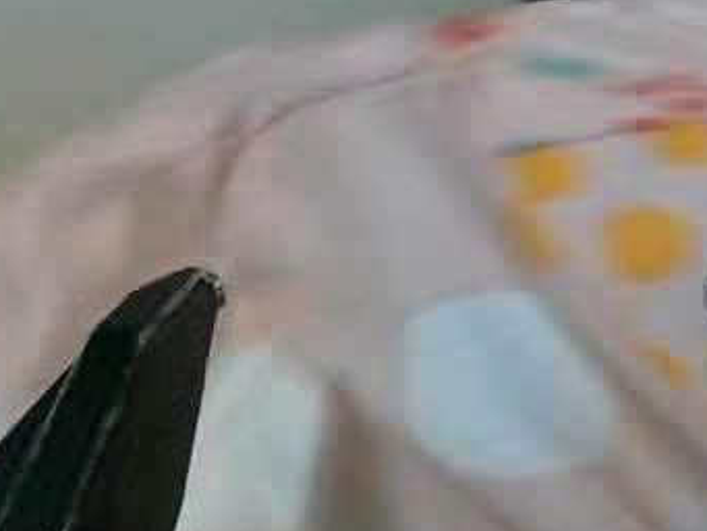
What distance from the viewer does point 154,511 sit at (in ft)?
0.304

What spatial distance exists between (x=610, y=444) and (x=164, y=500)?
0.215 ft

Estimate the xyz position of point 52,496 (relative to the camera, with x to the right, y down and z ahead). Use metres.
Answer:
(-0.025, 0.019, 0.075)

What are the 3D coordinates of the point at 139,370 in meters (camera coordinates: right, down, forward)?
(-0.021, 0.010, 0.087)

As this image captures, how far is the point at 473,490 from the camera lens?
131 mm

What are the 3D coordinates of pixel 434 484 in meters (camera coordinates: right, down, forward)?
(0.013, 0.034, 0.134)

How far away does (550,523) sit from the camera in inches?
4.88

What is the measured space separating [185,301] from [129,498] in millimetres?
25

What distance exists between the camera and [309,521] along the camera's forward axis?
13.7cm

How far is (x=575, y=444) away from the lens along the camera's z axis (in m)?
0.128

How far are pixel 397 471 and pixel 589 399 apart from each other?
0.032 meters

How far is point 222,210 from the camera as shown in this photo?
0.183m

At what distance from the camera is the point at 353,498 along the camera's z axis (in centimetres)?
13.8

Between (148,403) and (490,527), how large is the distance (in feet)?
0.201

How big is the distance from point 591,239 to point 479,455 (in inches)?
1.74

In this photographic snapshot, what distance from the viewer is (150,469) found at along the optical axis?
0.301 feet

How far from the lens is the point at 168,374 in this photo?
0.097m
